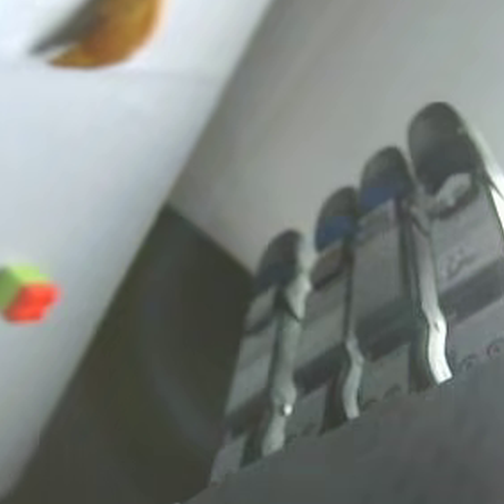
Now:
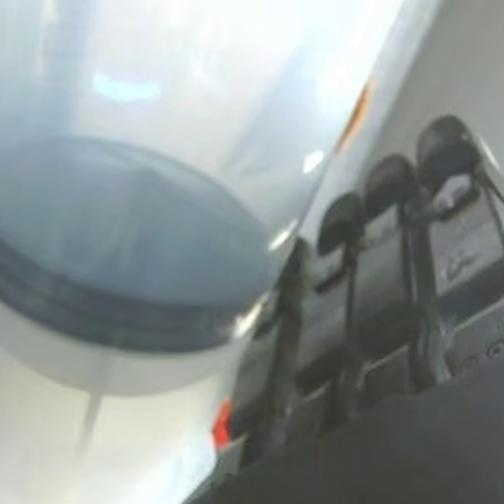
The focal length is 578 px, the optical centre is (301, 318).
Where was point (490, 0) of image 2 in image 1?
[357, 2]
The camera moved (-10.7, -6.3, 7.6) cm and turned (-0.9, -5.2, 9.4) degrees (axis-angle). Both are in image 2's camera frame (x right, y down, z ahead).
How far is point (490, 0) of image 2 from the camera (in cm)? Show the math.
In image 1: (357, 2)
Lens distortion: small
With the camera's turn undone = (357, 2) rotated by (0.9, 5.2, -9.4) degrees = (357, -22)
Shift in x = 357 - 490 = -133 px
Pixels from centre = 357 - 301 = 56 px
Depth = (focal length · move right - pixels from centre · move ahead) / shift = (578 · (-10.7) - 56 · 7.6) / (-133) = (-6184.6 - 425.6) / (-133) = -6610.2 / (-133) = 49.7 cm
